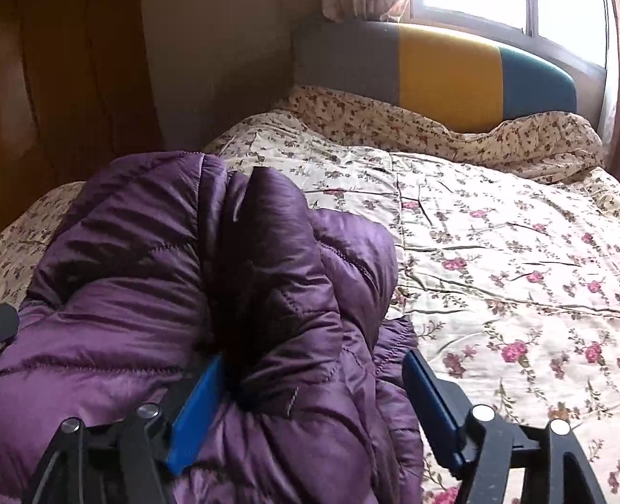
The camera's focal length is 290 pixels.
pixel column 165, row 249 vs pixel column 264, row 92 nearer camera - pixel column 165, row 249
pixel column 463, row 298 vs pixel column 465, row 146 nearer camera - pixel column 463, row 298
pixel column 210, row 131 vs pixel column 557, row 254 nearer camera - pixel column 557, row 254
camera-to-pixel column 231, row 114 distance - 1329 mm
